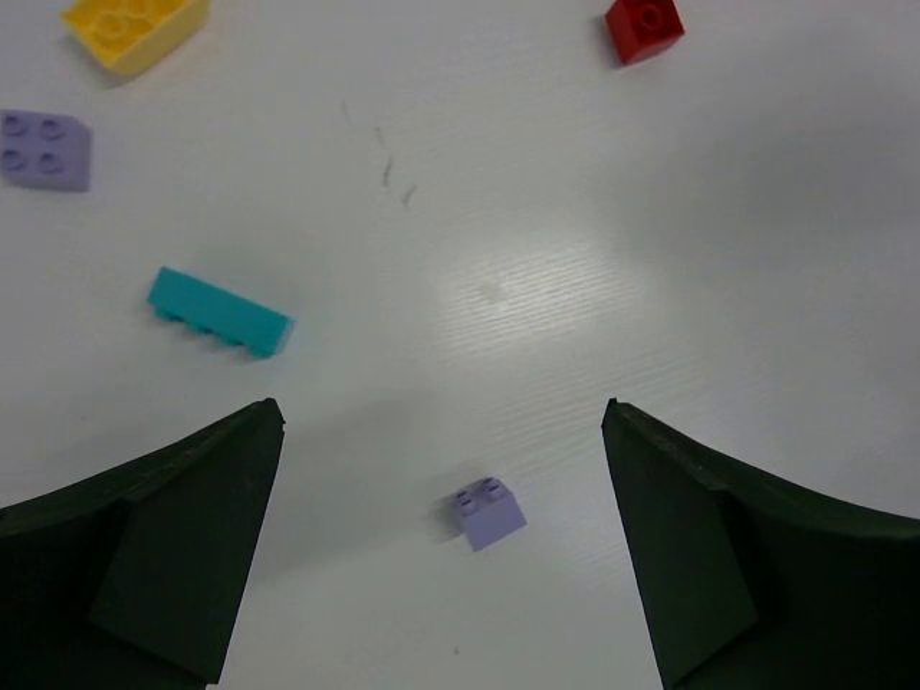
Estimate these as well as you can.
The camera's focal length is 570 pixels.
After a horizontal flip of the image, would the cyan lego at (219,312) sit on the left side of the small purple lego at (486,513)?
no
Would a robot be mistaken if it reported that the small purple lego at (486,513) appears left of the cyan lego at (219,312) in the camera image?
yes
